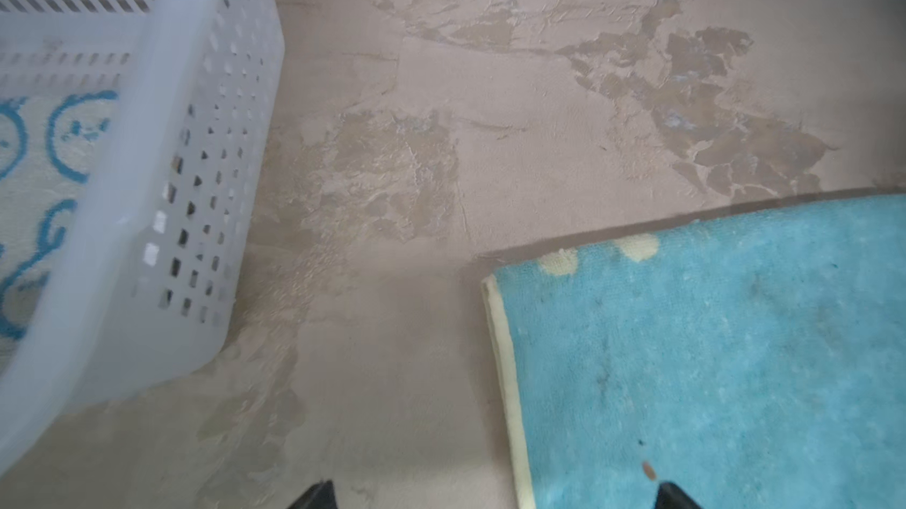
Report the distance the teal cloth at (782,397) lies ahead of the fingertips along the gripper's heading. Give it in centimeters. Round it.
Approx. 7 cm
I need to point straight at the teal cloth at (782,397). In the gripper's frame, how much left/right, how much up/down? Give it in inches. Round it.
Right 6 in, down 2 in
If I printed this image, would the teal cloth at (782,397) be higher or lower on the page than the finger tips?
Higher
